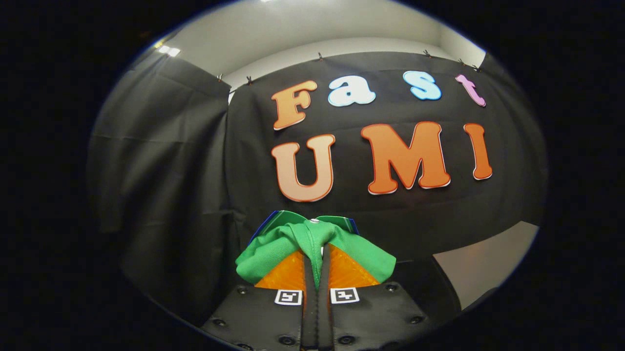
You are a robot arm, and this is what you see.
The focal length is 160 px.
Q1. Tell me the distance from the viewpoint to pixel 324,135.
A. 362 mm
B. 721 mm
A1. B

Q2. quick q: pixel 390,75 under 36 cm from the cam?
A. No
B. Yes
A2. A

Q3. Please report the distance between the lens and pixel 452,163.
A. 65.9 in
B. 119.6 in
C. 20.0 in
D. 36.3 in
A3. C

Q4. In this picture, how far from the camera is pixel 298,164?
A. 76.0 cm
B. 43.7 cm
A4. A

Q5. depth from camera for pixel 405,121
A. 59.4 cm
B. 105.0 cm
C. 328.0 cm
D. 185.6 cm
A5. A

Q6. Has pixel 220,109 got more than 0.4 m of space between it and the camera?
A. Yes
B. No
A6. A

